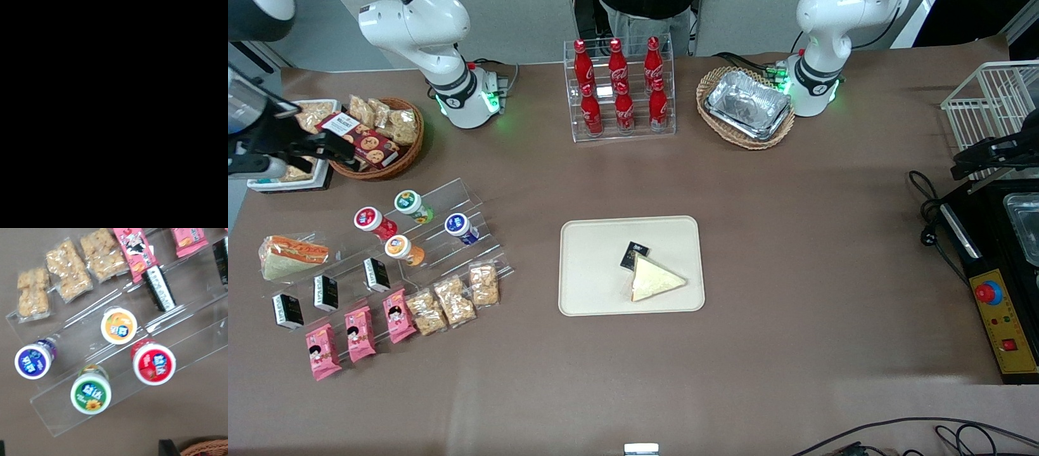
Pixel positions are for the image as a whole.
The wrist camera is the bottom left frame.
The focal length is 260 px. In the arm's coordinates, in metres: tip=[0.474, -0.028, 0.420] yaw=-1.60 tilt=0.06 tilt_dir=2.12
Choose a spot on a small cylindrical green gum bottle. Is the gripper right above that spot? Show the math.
Small cylindrical green gum bottle: at (92, 392)
Going straight down, the gripper lands at: (107, 345)
Offset right in the picture ≈ -0.013 m
Offset up in the picture ≈ -0.032 m
Picture right, in the arm's axes = (cos(yaw), sin(yaw)) = (cos(-1.60), sin(-1.60)) = (-0.029, -1.000)
Picture up, in the arm's axes = (-sin(yaw), cos(yaw)) = (1.000, -0.029)
Move = offset right × picture right + offset up × picture up = -0.013 × (-0.029, -1.000) + (-0.032) × (1.000, -0.029) = (-0.032, 0.014) m
Target = tip + move = (0.474, -0.028) + (-0.032, 0.014) = (0.442, -0.014) m
Distance to move = √((-0.032)² + 0.014²) = 0.035 m
Lined up (within 0.02 m)? 0.035 ≥ 0.02, so no
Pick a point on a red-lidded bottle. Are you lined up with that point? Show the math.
Red-lidded bottle: at (154, 363)
Going straight down, the gripper lands at: (107, 345)
Offset right in the picture ≈ 0.070 m
Offset up in the picture ≈ 0.005 m (measured parallel to the ground, though from here the point appears below the landing spot)
Picture right, in the arm's axes = (cos(yaw), sin(yaw)) = (cos(-1.60), sin(-1.60)) = (-0.029, -1.000)
Picture up, in the arm's axes = (-sin(yaw), cos(yaw)) = (1.000, -0.029)
Move = offset right × picture right + offset up × picture up = 0.070 × (-0.029, -1.000) + 0.005 × (1.000, -0.029) = (0.003, -0.070) m
Target = tip + move = (0.474, -0.028) + (0.003, -0.070) = (0.477, -0.098) m
Distance to move = √(0.003² + (-0.070)²) = 0.070 m
Lined up (within 0.02 m)? 0.070 ≥ 0.02, so no
